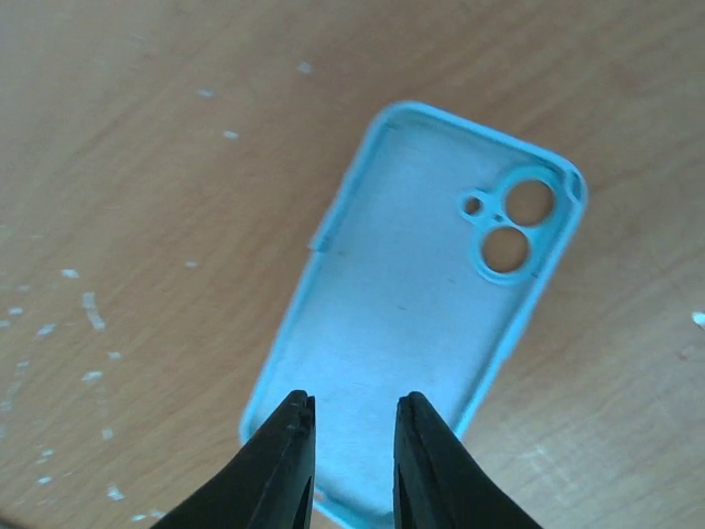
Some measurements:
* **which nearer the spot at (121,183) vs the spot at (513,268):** The spot at (513,268)
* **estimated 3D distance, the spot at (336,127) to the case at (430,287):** 7.2 cm
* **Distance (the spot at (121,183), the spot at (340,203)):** 11.2 cm
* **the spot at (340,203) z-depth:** 16.7 cm
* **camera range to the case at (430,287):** 15.8 cm
